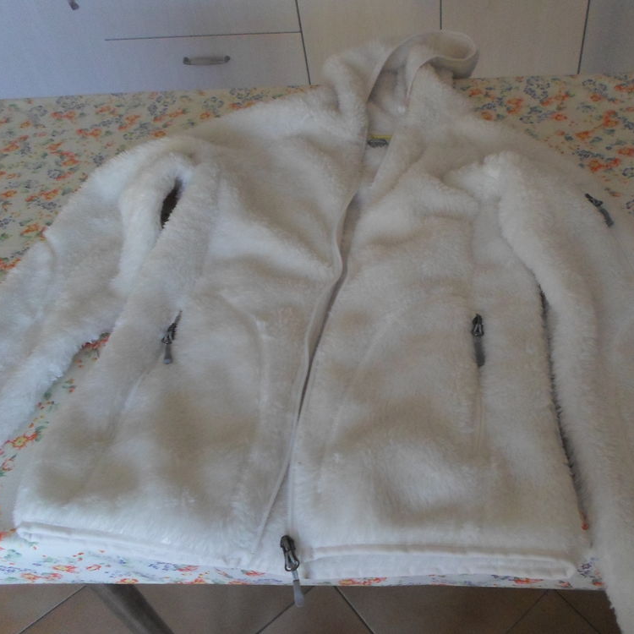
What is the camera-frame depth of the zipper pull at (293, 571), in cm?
46.2
